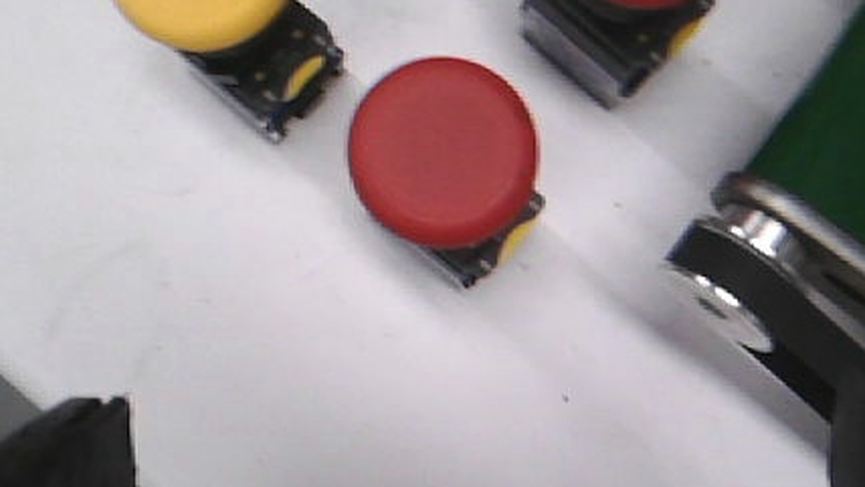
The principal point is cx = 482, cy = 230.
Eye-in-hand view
(1) in camera coordinates (x right, y down, z forward), what is the position of the red button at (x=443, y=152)? use inches.
Solution: (-0.3, -0.6, 7.7)
